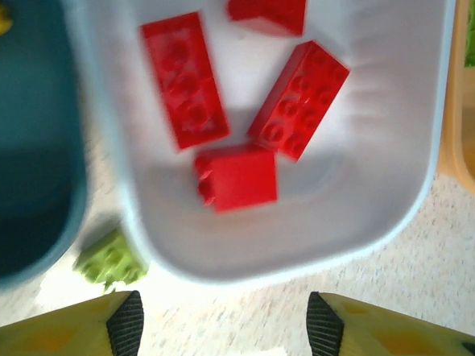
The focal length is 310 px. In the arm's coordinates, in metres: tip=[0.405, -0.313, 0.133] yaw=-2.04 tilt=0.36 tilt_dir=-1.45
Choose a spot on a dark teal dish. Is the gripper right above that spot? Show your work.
Dark teal dish: pixel (24, 179)
Going straight down, the gripper lands at: (171, 199)
Error right in the picture ≈ -0.082 m
Error up in the picture ≈ 0.019 m
Picture right, in the arm's axes = (cos(yaw), sin(yaw)) = (cos(-2.04), sin(-2.04)) = (-0.452, -0.892)
Picture up, in the arm's axes = (-sin(yaw), cos(yaw)) = (0.892, -0.452)
Move = error right × picture right + error up × picture up = -0.082 × (-0.452, -0.892) + 0.019 × (0.892, -0.452) = (0.054, 0.065) m
Target = tip + move = (0.405, -0.313) + (0.054, 0.065) = (0.459, -0.248) m
Distance to move = √(0.054² + 0.065²) = 0.085 m
Lined up (within 0.02 m)? 0.085 ≥ 0.02, so no
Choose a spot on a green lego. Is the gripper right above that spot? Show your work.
Green lego: pixel (109, 262)
Going straight down, the gripper lands at: (171, 199)
Error right in the picture ≈ -0.040 m
Error up in the picture ≈ -0.030 m
Picture right, in the arm's axes = (cos(yaw), sin(yaw)) = (cos(-2.04), sin(-2.04)) = (-0.452, -0.892)
Picture up, in the arm's axes = (-sin(yaw), cos(yaw)) = (0.892, -0.452)
Move = error right × picture right + error up × picture up = -0.040 × (-0.452, -0.892) + (-0.030) × (0.892, -0.452) = (-0.009, 0.049) m
Target = tip + move = (0.405, -0.313) + (-0.009, 0.049) = (0.396, -0.264) m
Distance to move = √((-0.009)² + 0.049²) = 0.050 m
Lined up (within 0.02 m)? 0.050 ≥ 0.02, so no
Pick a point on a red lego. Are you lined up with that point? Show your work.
Red lego: pixel (175, 40)
Going straight down, the gripper lands at: (171, 199)
Error right in the picture ≈ 0.002 m
Error up in the picture ≈ 0.089 m
Picture right, in the arm's axes = (cos(yaw), sin(yaw)) = (cos(-2.04), sin(-2.04)) = (-0.452, -0.892)
Picture up, in the arm's axes = (-sin(yaw), cos(yaw)) = (0.892, -0.452)
Move = error right × picture right + error up × picture up = 0.002 × (-0.452, -0.892) + 0.089 × (0.892, -0.452) = (0.078, -0.042) m
Target = tip + move = (0.405, -0.313) + (0.078, -0.042) = (0.483, -0.355) m
Distance to move = √(0.078² + (-0.042)²) = 0.089 m
Lined up (within 0.02 m)? 0.089 ≥ 0.02, so no
